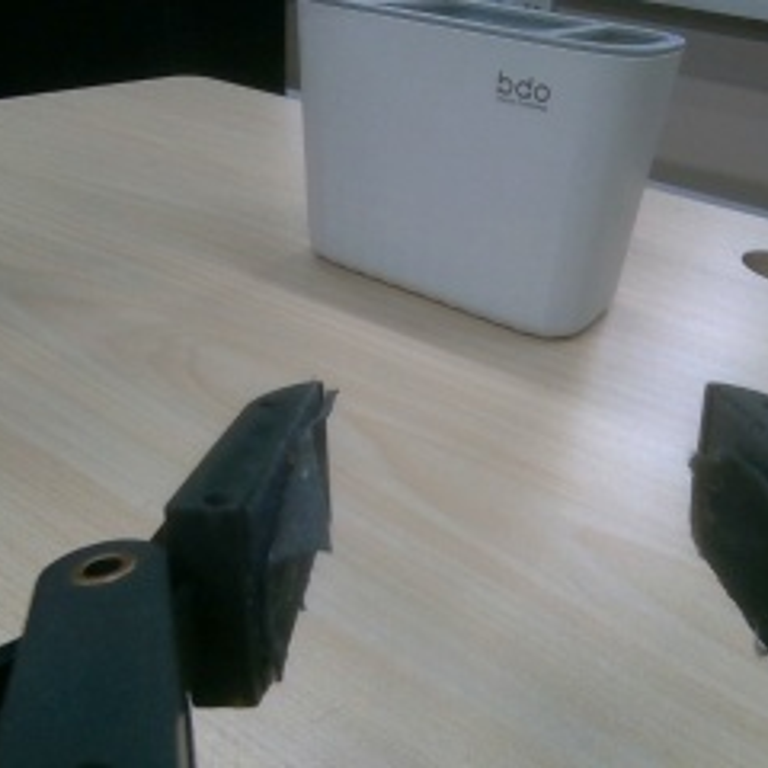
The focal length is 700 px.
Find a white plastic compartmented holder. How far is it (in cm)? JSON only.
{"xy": [488, 107], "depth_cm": 24.7}
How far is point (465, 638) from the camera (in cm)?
16.6
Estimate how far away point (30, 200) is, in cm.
35.7
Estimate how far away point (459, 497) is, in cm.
20.6
